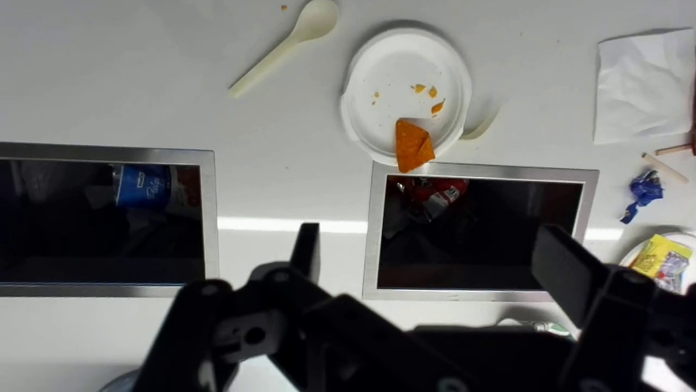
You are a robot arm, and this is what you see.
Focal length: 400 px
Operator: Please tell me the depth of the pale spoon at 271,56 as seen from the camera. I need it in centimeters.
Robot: 42.7 cm
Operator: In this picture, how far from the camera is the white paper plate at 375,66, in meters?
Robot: 0.442 m
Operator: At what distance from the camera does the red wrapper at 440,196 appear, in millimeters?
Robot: 736 mm
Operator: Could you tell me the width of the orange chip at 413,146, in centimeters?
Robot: 4.1 cm
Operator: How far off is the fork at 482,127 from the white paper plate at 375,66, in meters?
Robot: 0.144 m
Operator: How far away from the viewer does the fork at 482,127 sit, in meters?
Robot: 0.467 m
